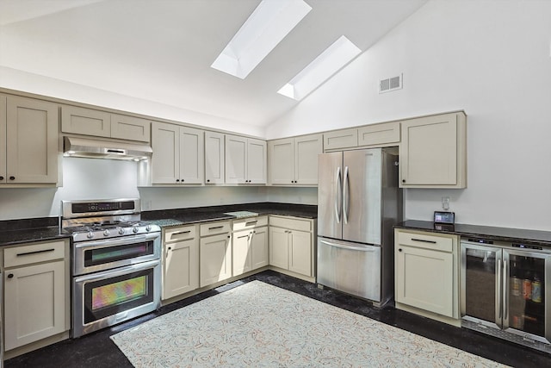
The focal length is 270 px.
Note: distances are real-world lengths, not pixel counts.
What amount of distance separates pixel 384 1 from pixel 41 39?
372cm

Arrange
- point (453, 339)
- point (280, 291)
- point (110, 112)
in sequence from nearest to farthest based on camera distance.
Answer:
point (453, 339)
point (110, 112)
point (280, 291)

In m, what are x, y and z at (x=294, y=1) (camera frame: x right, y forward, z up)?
(0.22, 3.18, 2.16)

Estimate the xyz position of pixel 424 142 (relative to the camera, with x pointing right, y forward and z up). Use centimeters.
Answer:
(174, 313, 48)

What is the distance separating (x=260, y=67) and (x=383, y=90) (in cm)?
179

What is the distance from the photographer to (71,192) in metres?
3.05

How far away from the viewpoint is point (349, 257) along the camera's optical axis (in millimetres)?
3436

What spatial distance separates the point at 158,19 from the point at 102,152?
1491 mm

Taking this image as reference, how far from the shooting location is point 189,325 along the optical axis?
2.79 metres

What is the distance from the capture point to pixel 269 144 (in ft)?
16.1

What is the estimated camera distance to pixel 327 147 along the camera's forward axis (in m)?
4.02

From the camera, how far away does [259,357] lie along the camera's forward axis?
7.54 ft

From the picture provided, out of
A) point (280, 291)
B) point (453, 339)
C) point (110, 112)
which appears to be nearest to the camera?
point (453, 339)

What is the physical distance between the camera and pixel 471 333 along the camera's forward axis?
2650mm

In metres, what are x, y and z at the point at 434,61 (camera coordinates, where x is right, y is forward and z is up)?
(2.04, 3.44, 1.57)

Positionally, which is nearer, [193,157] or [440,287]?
[440,287]

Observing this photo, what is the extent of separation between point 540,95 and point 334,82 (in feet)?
8.22

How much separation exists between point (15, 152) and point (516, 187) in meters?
5.04

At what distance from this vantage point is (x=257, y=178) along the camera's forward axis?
4723mm

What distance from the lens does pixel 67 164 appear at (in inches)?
119

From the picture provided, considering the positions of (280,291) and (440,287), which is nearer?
(440,287)

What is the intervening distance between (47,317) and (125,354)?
2.60 feet

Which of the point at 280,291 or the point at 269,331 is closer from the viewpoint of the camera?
the point at 269,331
